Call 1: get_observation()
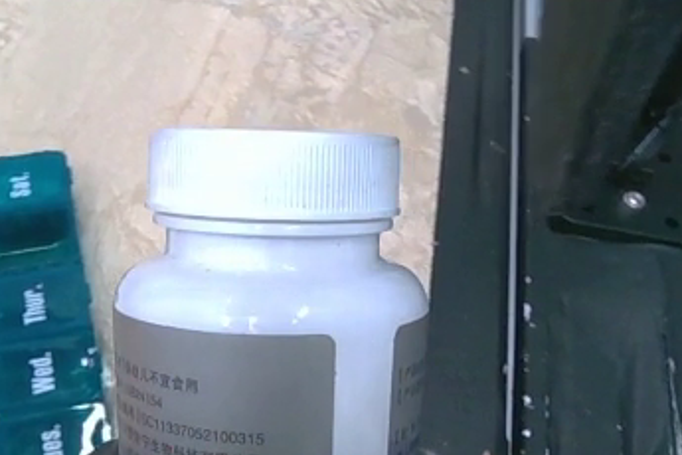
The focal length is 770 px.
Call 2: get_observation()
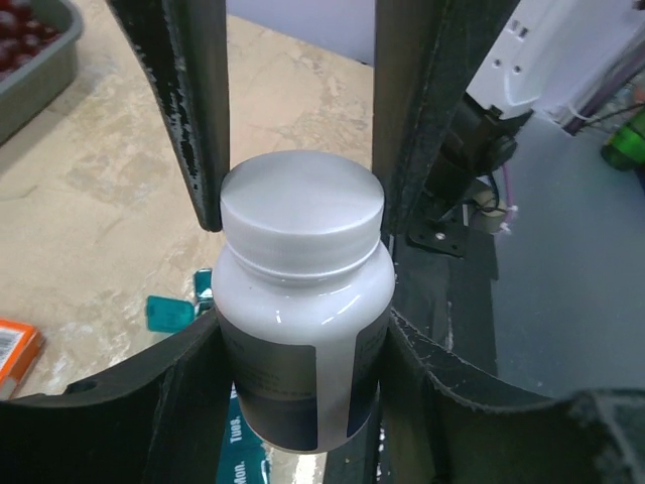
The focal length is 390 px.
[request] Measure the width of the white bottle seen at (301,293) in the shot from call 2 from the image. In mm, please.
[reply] Measured across, the white bottle seen at (301,293) in the shot from call 2 comes to 46 millimeters.
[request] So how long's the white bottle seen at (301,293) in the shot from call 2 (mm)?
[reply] A ruler laid along the white bottle seen at (301,293) in the shot from call 2 would read about 91 millimeters.
